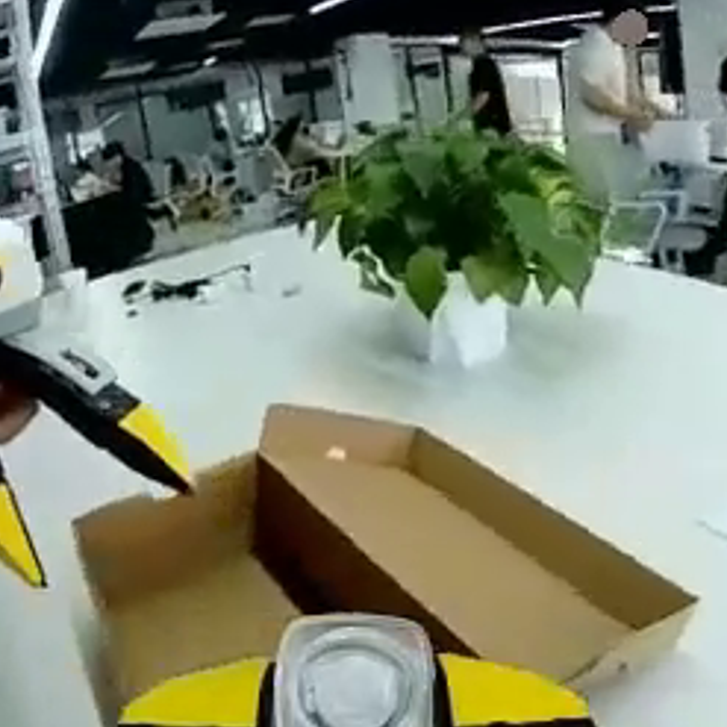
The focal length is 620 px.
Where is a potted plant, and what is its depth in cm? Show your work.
Position in the image: (454, 219)
Edge pixels: (377, 141), (529, 293)
Apparent size = sqrt((529 - 377)^2 + (293 - 141)^2) = 215 px
Actual size: about 24.9 cm
Depth = focal length * actual size / apparent size = 620 * 24.9 / 215 = 71.8 cm
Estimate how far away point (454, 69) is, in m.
5.525
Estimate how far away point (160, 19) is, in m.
4.872
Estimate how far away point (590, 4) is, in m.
4.576
